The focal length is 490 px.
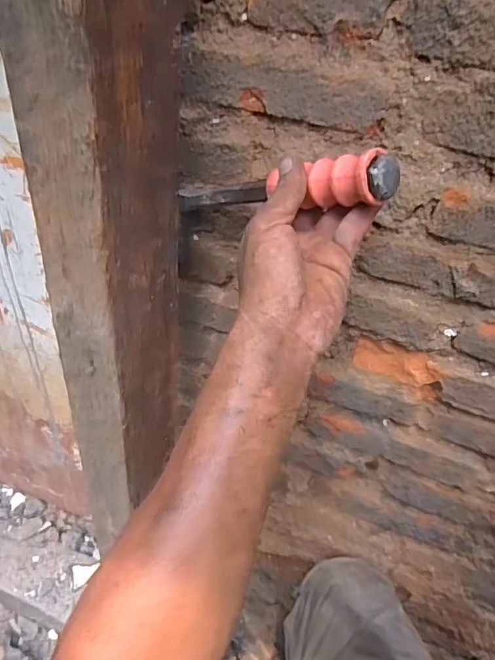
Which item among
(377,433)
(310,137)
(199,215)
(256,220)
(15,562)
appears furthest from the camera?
(15,562)

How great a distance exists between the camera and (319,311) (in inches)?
11.76

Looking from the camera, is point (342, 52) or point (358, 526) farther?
point (358, 526)

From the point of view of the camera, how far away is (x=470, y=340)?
17.72 inches

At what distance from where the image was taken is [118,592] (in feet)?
0.837

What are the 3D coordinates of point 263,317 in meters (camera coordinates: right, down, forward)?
(0.009, -0.007, 0.289)

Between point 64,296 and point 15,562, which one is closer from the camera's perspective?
point 64,296

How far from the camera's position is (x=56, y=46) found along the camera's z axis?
0.236m

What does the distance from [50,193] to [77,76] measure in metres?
0.074

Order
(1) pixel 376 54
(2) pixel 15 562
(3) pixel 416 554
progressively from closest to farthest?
(1) pixel 376 54
(3) pixel 416 554
(2) pixel 15 562

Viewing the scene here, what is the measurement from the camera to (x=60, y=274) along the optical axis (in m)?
0.327

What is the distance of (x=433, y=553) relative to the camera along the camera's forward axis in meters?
0.651

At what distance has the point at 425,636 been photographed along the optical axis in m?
0.782

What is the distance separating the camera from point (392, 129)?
37.9 centimetres

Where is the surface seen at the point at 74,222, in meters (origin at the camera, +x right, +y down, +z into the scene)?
(-0.104, -0.065, 0.297)

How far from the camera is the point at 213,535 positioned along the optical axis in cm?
26.3

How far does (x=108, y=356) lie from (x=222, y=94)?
0.768 ft

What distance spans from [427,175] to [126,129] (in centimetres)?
23.4

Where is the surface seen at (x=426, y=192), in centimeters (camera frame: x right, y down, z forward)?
(14.1, -10.9, 38.9)

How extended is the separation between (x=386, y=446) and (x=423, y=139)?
33.9 centimetres

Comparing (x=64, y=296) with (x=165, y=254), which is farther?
(x=165, y=254)

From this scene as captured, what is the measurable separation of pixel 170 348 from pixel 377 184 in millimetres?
236

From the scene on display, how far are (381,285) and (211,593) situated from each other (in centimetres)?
30.3
